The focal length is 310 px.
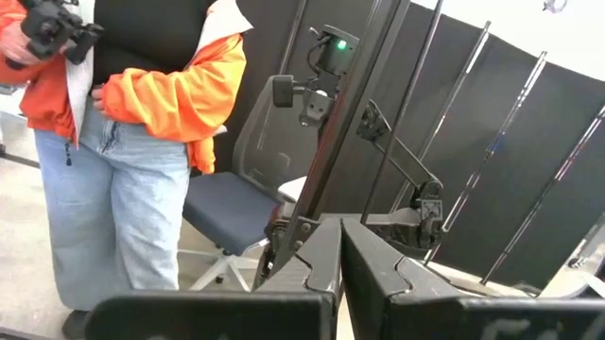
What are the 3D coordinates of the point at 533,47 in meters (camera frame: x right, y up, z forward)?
(1.415, 0.780, 1.874)

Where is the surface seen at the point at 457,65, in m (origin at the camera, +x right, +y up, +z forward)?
(0.922, 0.656, 1.844)

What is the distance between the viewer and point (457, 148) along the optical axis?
204.6 cm

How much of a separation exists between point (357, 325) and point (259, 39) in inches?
69.08

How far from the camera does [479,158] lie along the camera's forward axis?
2.08 metres

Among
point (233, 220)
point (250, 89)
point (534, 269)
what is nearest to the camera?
point (233, 220)

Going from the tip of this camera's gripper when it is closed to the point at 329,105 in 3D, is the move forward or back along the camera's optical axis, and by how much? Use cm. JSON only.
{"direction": "forward", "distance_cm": 36.9}

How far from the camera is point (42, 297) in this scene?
4.004 ft

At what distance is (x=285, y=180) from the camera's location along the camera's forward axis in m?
1.59

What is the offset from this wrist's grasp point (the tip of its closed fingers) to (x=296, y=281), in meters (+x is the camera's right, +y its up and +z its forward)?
(-0.012, -0.002, -0.050)

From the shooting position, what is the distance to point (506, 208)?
2191 millimetres

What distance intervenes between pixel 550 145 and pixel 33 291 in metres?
2.95

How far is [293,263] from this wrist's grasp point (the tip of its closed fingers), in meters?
0.04

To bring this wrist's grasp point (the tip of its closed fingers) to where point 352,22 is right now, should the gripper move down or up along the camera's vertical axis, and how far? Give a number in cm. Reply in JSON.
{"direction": "up", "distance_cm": 79.7}

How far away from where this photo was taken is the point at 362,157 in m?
1.92

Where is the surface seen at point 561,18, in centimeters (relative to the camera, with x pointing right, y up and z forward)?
(153.1, 92.9, 181.3)

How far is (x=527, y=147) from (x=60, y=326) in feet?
8.89

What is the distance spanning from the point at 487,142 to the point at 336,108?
1.98m

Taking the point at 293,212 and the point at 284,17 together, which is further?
the point at 284,17

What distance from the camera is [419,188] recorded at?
59.4 cm

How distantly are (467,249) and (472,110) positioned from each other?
1078 millimetres

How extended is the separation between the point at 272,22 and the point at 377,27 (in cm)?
136.5

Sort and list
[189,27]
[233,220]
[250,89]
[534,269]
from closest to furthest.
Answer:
[189,27]
[233,220]
[250,89]
[534,269]

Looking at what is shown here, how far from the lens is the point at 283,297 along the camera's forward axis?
3.5 centimetres

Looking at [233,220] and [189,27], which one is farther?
[233,220]

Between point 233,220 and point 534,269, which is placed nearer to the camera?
point 233,220

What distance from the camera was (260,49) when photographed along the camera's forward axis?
5.414 ft
